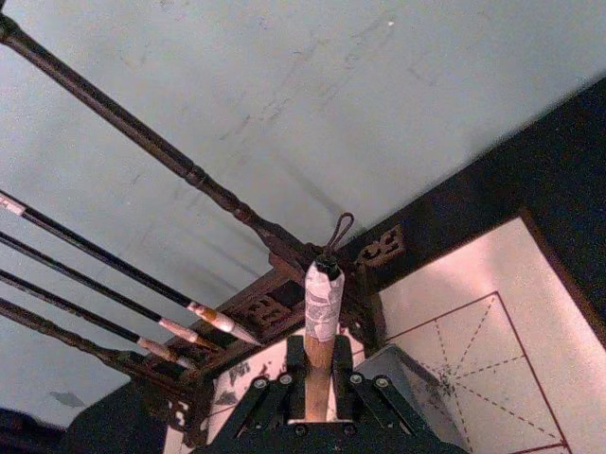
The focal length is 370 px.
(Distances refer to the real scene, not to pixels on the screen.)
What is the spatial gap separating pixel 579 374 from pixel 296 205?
284 mm

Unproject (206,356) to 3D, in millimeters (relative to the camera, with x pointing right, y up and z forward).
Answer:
(-97, -134, 385)

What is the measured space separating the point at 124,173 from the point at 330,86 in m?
0.232

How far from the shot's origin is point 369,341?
11.58 inches

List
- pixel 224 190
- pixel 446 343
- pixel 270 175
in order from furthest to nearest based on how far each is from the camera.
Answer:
pixel 270 175
pixel 446 343
pixel 224 190

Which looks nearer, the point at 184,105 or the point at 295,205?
the point at 184,105

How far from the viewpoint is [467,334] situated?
0.267 meters

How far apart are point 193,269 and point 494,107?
15.34 inches

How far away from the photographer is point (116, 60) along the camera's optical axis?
31.3 cm

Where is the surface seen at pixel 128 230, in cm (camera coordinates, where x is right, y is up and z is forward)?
(-20.7, -0.4, 44.7)

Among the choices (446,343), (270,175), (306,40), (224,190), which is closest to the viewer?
(224,190)

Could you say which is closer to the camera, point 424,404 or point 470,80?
point 424,404

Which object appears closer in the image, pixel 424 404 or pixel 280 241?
pixel 424 404

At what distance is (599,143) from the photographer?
27.9cm

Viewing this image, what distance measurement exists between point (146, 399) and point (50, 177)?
0.855ft

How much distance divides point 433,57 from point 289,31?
0.396 feet

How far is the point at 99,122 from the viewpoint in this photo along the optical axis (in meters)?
0.353

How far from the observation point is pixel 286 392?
0.144 metres

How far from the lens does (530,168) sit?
0.311 m

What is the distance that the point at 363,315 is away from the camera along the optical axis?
0.308 meters

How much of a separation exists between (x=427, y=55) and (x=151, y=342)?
1.176 ft

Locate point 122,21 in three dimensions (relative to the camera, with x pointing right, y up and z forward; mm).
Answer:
(-141, 164, 293)

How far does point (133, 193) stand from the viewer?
16.09 inches
